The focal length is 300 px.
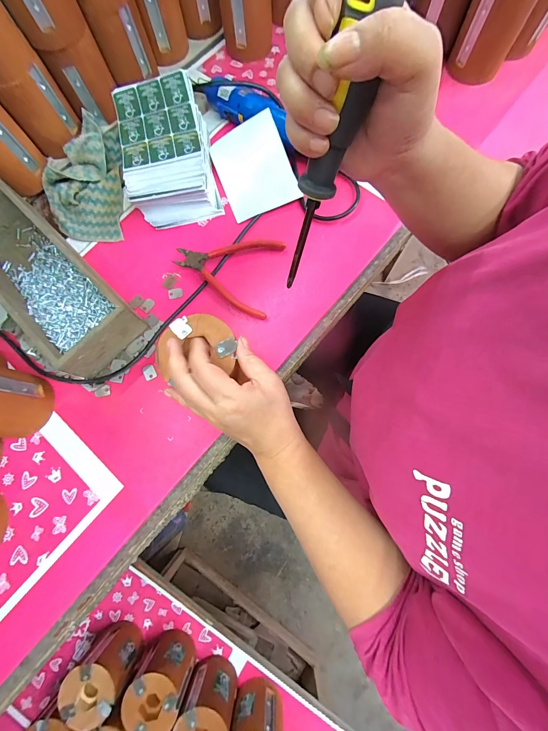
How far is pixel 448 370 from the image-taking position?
0.196 m

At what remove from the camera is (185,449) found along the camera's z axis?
36.1cm

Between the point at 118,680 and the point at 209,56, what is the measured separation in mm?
1003

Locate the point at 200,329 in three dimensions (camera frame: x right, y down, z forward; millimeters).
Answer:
(-72, -35, 289)

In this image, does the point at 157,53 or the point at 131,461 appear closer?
the point at 131,461

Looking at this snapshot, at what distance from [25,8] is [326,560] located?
0.663 meters

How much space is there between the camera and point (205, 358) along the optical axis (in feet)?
0.820

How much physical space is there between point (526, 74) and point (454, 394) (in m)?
0.642

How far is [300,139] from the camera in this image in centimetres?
17.5

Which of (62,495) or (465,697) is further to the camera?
(62,495)

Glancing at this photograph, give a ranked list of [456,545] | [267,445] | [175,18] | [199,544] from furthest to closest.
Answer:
[199,544] → [175,18] → [267,445] → [456,545]

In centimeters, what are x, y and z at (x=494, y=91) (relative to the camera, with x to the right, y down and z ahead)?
(34.9, -43.2, 47.0)

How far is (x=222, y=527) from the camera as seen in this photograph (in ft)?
3.186

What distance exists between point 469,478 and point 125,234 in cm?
49.4

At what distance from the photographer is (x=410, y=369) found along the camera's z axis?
226 millimetres

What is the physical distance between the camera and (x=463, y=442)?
0.171 metres

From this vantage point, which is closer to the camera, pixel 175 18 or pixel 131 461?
pixel 131 461

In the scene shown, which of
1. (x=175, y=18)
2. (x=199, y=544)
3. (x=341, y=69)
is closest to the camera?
(x=341, y=69)

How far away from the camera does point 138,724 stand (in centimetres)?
41.3

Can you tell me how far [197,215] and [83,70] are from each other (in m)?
0.239

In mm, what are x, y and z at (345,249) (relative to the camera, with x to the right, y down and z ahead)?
(101, -165, 422)

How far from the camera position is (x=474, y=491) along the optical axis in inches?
6.17

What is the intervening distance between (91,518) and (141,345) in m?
0.211
